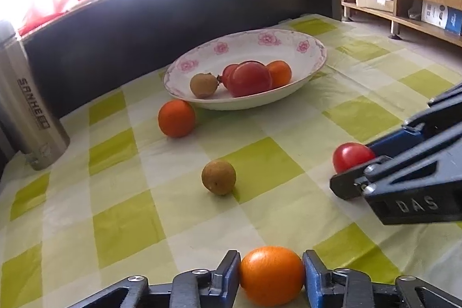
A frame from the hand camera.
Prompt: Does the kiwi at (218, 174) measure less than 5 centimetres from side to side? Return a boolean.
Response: true

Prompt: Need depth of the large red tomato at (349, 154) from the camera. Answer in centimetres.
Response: Close to 19.3 centimetres.

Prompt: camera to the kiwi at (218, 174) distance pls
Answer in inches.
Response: 8.0 inches, roughly.

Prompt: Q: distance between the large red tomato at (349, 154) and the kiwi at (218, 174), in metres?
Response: Roughly 0.091 metres.

